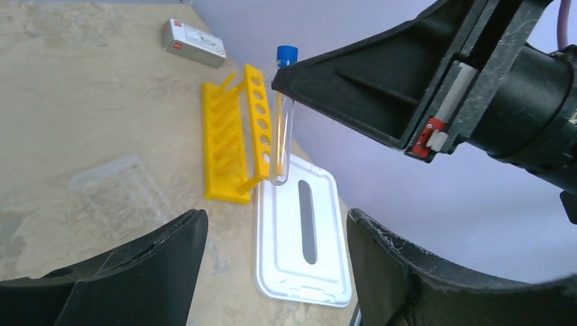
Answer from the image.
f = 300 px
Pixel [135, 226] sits 37.2cm from the camera.
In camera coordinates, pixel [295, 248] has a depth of 51.6cm.
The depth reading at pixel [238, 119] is 55.6cm.
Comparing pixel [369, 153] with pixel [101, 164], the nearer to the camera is pixel [101, 164].
